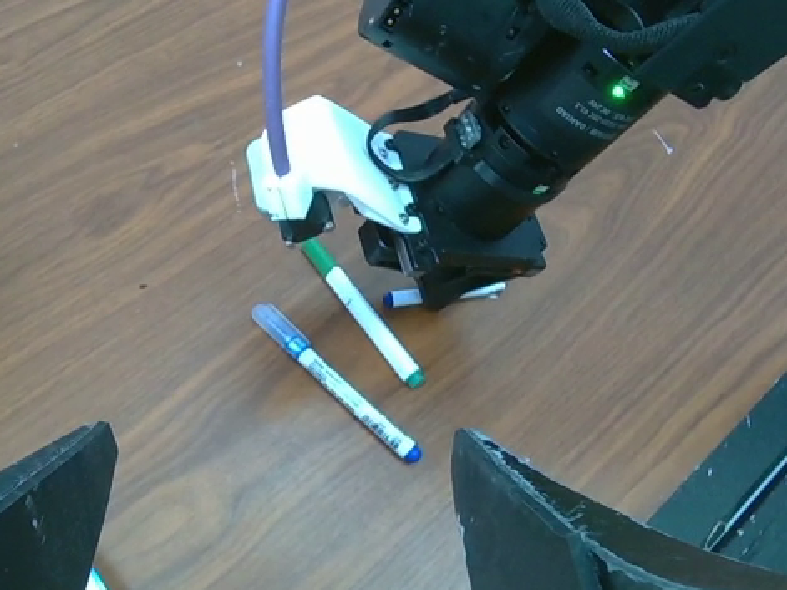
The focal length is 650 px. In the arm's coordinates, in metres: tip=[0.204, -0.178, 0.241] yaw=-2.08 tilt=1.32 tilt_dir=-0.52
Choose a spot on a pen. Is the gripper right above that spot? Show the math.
Pen: at (269, 320)
Going straight down, the gripper lands at: (278, 571)
Error right in the image ≈ -0.010 m
Error up in the image ≈ 0.147 m
Image right, in the arm's axes = (cos(yaw), sin(yaw)) = (cos(-2.08), sin(-2.08)) = (-0.487, -0.873)
Image up, in the arm's axes = (-sin(yaw), cos(yaw)) = (0.873, -0.487)
Move = error right · image right + error up · image up = -0.010 · (-0.487, -0.873) + 0.147 · (0.873, -0.487) = (0.133, -0.063) m
Target = tip + move = (0.204, -0.178) + (0.133, -0.063) = (0.337, -0.241) m
Distance to move = √(0.133² + (-0.063)²) = 0.147 m
Lined up (within 0.02 m)? 0.147 ≥ 0.02, so no
